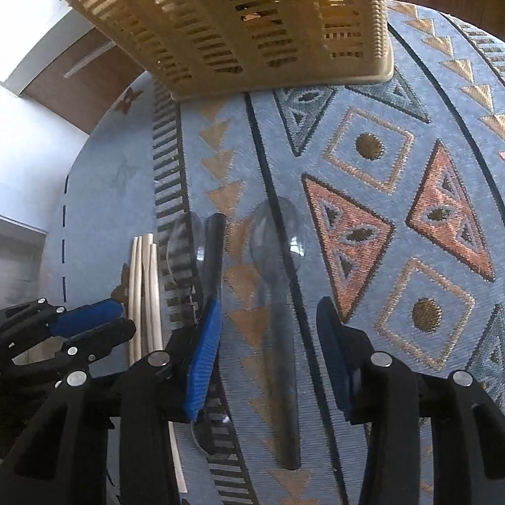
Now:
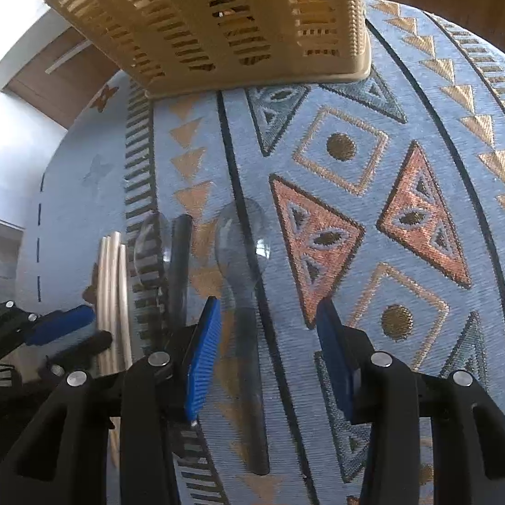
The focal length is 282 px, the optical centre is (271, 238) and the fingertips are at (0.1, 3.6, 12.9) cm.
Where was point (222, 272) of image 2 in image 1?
[258, 269]
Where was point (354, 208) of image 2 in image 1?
[384, 205]
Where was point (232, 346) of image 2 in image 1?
[268, 341]
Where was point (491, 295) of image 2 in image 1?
out of view
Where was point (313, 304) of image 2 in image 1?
[347, 299]
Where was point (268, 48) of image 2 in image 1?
[295, 51]
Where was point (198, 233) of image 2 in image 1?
[231, 231]
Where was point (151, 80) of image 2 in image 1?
[178, 83]
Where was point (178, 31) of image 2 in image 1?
[205, 34]
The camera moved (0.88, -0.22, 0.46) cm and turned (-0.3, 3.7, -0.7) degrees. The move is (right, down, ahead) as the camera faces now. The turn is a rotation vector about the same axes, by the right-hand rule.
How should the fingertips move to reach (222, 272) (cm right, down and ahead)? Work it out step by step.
Same point in image 1: (258, 269)
Lens distortion: small
Corrected for the turn = (258, 269) rotated by (0.3, -3.7, 0.7) degrees = (239, 267)
Parallax in x = 239 - 222 = 17 px
Pixels from centre = 239 - 271 = -32 px
Depth = (focal length · move right - pixels from centre · move ahead) / parallax = (282 · 0.88 - (-32) · 0.46) / 17 = (248.16 - (-14.72)) / 17 = 262.88 / 17 = 15.5 cm
Right of the camera = (x - centre x) · depth / focal length = (222 - 271) · 15.5 / 282 = -2.7 cm
Down from the camera = (y - centre y) · depth / focal length = (272 - 238) · 15.5 / 282 = 1.9 cm
Offset = (right, down, depth) - fingertips = (-2.7, 1.9, 15.5) - (0.1, 3.6, 12.9) = (-2.8, -1.7, 2.6) cm
Between the fingers? no
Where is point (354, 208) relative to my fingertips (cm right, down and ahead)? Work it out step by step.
Same point in image 1: (384, 205)
Lens distortion: too large to triangulate
Depth by eye ≈ 14.6 cm
Right of the camera ≈ 4.5 cm
Down from the camera ≈ -1.6 cm
Offset = (right, down, depth) - fingertips = (4.5, -1.6, 14.6) - (0.1, 3.6, 12.9) = (4.4, -5.2, 1.7) cm
Between the fingers? no
